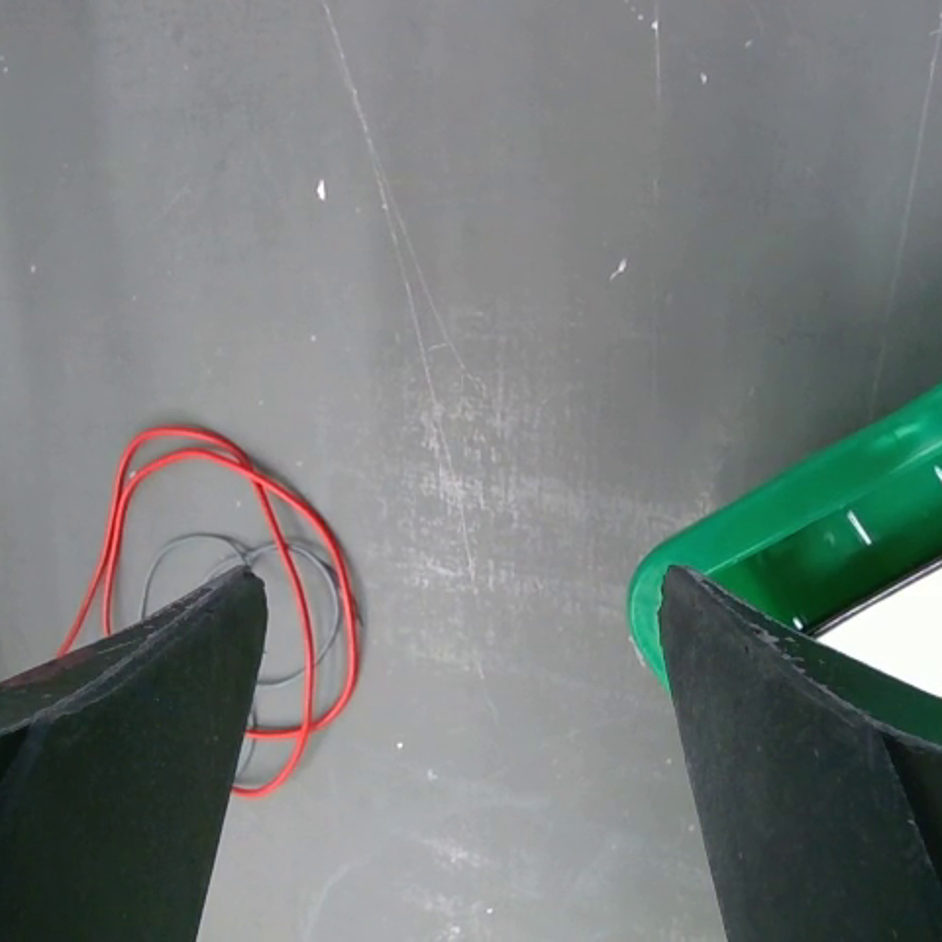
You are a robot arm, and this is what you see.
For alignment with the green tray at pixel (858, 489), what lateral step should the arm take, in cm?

Roughly 8 centimeters to the right.

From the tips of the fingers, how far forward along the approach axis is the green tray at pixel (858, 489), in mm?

Around 16 millimeters forward.

